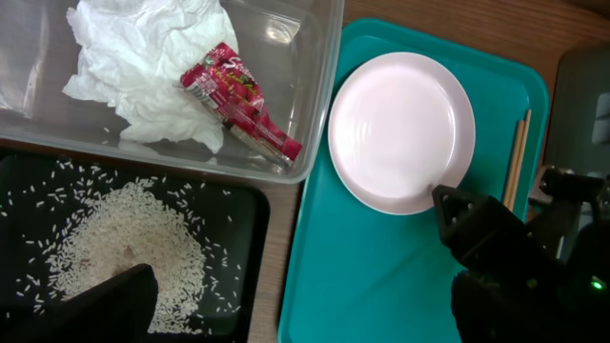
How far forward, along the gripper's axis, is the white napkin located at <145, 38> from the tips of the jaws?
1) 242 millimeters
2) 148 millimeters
1
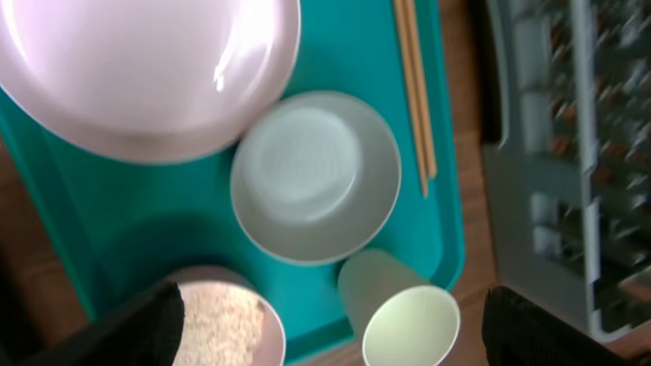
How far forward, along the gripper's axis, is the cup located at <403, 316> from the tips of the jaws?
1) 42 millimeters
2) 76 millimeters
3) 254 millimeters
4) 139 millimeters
4
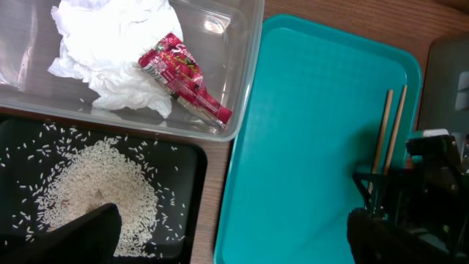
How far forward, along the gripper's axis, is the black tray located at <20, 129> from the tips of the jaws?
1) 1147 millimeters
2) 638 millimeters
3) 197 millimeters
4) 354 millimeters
3
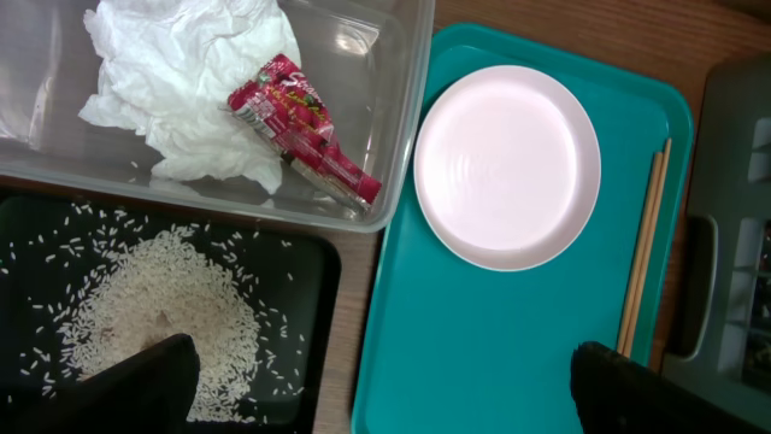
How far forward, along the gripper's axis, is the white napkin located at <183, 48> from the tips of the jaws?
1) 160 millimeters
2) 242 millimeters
2
